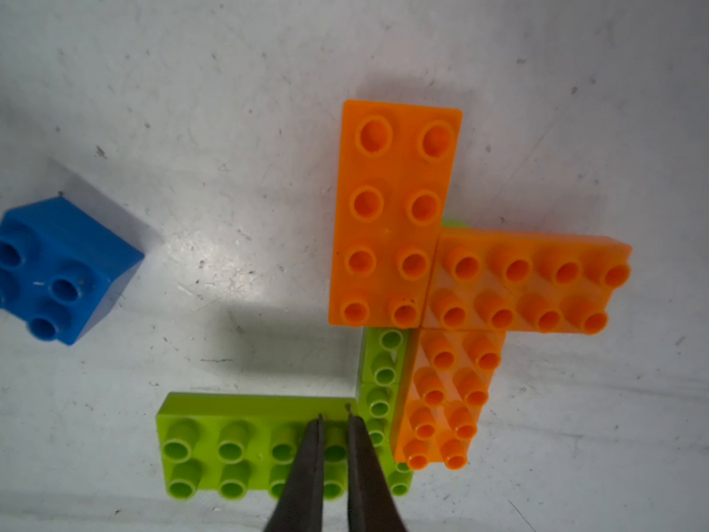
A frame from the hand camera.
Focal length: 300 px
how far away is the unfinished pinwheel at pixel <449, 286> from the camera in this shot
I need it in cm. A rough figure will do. Roughly 10 centimetres from the viewpoint.
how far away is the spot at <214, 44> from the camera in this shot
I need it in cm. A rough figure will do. Roughly 8 centimetres from the viewpoint.
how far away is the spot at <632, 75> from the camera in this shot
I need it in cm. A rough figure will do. Roughly 10 centimetres from the viewpoint.
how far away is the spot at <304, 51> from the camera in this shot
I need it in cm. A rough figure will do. Roughly 9 centimetres from the viewpoint.
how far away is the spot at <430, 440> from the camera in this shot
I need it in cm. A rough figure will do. Roughly 12 centimetres from the viewpoint.
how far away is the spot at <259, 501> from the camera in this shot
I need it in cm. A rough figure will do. Roughly 16 centimetres from the viewpoint.
